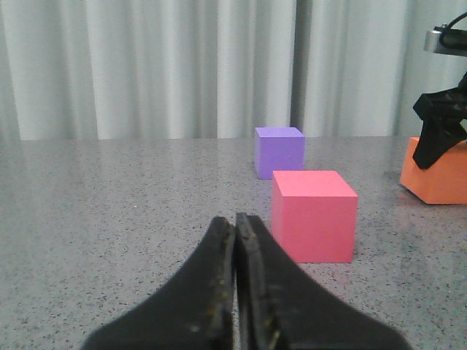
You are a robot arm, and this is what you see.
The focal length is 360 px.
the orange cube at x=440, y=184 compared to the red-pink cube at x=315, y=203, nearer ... the red-pink cube
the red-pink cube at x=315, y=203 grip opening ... 7.6 cm
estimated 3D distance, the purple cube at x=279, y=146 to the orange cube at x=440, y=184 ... 19.1 cm
